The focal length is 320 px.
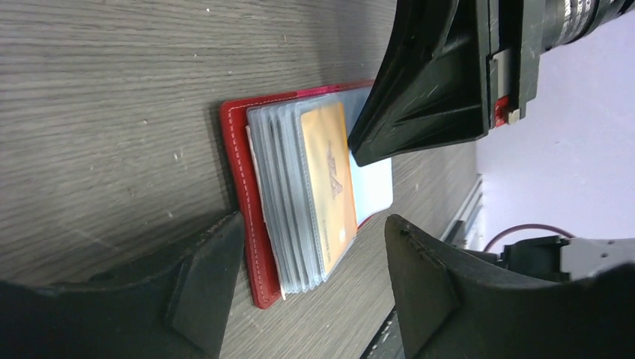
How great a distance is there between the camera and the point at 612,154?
54.3 centimetres

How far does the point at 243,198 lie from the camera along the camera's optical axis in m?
0.147

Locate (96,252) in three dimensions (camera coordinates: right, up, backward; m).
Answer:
(-0.072, -0.023, -0.104)

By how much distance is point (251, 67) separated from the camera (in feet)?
0.509

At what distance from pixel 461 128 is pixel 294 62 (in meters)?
0.107

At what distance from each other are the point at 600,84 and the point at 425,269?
0.635m

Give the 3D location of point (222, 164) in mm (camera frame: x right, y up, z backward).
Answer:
(-42, 7, -143)

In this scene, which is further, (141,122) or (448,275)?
(141,122)

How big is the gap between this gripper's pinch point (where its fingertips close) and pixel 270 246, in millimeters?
27

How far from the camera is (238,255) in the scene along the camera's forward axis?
5.50 inches

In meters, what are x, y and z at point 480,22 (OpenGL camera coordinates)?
(0.074, 0.072, -0.145)

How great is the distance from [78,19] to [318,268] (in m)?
0.137

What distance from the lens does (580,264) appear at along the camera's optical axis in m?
0.333

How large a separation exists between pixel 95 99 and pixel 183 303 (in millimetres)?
71

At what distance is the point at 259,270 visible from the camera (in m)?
0.156

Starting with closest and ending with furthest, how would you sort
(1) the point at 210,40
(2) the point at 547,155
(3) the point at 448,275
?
(3) the point at 448,275
(1) the point at 210,40
(2) the point at 547,155

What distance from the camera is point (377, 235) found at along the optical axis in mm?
279

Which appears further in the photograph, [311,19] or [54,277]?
[311,19]

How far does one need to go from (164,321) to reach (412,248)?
0.237 ft

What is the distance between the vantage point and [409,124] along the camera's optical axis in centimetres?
19.5

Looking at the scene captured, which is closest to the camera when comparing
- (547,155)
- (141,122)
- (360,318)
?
(141,122)

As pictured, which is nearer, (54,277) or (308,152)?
(54,277)

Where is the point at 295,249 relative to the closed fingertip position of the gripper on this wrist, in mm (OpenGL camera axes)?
(-8, -15, -8)

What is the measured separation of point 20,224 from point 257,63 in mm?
112

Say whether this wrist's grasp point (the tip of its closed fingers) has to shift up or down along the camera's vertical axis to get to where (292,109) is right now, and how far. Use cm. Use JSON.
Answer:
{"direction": "up", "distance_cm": 5.0}

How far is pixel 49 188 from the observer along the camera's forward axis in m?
0.094

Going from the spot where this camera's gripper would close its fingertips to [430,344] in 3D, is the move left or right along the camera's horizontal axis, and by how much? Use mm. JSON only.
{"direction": "right", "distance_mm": 33}
